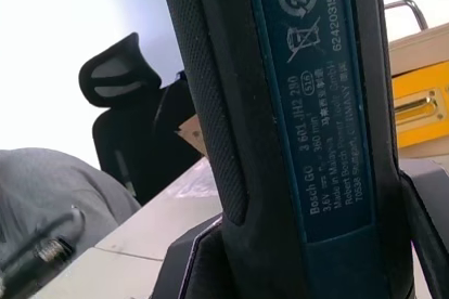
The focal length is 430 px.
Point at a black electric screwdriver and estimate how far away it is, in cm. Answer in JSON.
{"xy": [278, 11], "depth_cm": 5.7}
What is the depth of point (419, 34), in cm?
32.4
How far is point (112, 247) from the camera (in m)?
0.559
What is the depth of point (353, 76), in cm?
6.2
